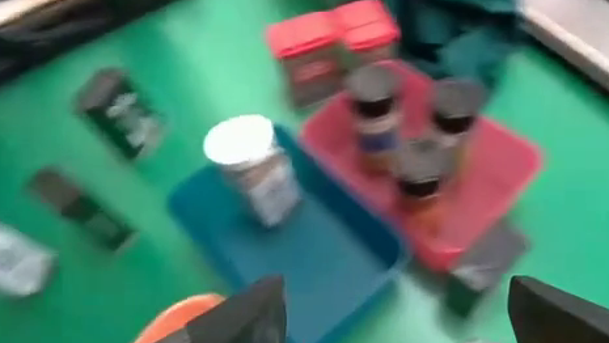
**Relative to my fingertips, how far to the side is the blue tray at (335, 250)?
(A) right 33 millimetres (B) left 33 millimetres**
B

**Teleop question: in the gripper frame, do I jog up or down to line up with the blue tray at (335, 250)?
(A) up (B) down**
B

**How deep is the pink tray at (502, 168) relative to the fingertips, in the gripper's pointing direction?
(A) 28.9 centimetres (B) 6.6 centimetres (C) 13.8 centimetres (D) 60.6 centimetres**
A

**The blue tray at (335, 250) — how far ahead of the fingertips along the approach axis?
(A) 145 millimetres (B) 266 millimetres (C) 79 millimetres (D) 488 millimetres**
B

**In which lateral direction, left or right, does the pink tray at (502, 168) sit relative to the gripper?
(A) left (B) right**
B

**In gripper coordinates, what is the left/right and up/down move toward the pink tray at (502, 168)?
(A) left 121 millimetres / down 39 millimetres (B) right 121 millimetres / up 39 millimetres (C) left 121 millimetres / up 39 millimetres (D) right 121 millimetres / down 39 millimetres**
D

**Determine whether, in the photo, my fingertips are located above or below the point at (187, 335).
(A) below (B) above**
B

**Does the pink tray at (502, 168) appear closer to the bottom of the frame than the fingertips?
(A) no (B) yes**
A

